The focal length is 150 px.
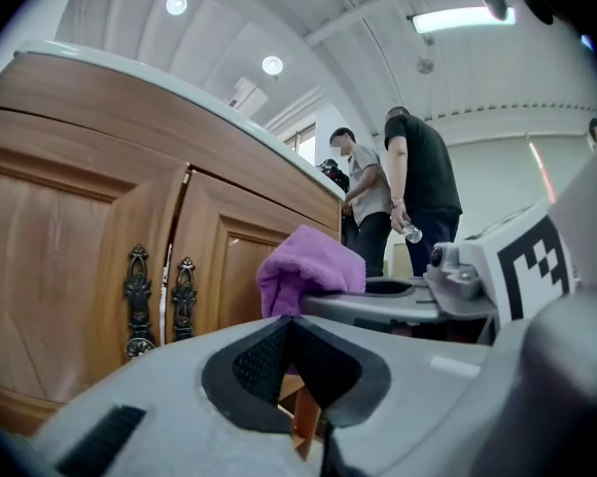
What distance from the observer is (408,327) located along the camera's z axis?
69 mm

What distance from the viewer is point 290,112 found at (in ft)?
12.673

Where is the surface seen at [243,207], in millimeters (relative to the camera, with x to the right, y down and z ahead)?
(-58, -34, 158)

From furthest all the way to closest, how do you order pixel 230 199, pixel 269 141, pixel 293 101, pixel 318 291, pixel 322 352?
pixel 293 101 → pixel 269 141 → pixel 230 199 → pixel 318 291 → pixel 322 352

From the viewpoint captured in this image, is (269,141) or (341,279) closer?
(341,279)

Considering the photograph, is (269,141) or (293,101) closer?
(269,141)

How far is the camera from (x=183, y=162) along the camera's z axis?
11.1 centimetres

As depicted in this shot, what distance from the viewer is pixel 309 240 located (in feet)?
0.459

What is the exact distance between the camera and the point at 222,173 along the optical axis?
14.2cm

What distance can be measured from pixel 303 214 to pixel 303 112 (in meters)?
5.075

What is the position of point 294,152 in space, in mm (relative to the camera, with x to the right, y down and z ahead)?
(-5, -136, 229)

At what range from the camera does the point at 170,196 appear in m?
0.103

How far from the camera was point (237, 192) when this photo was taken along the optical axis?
6.03 inches

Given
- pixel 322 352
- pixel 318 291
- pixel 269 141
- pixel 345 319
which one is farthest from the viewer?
pixel 269 141

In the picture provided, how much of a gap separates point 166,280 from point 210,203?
7.7 centimetres

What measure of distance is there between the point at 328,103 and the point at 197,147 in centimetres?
464.9

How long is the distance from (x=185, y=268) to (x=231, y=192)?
85mm

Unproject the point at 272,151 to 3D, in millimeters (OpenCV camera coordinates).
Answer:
(-35, -120, 196)

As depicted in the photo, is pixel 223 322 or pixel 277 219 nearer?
pixel 223 322

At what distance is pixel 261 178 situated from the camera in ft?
0.593

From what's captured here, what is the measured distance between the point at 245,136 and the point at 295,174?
0.093 metres

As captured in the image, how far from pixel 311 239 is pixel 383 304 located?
81 millimetres

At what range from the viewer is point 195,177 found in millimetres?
120
